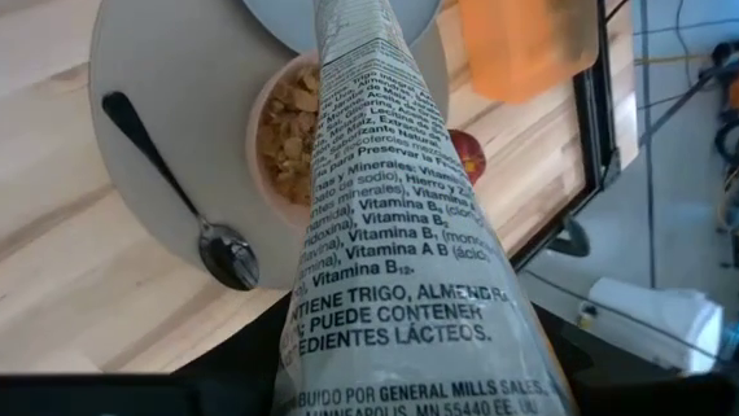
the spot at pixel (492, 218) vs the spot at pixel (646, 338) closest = The spot at pixel (492, 218)
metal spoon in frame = True
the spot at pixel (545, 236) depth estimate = 70.6 cm
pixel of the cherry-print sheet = Cherry-print sheet not visible
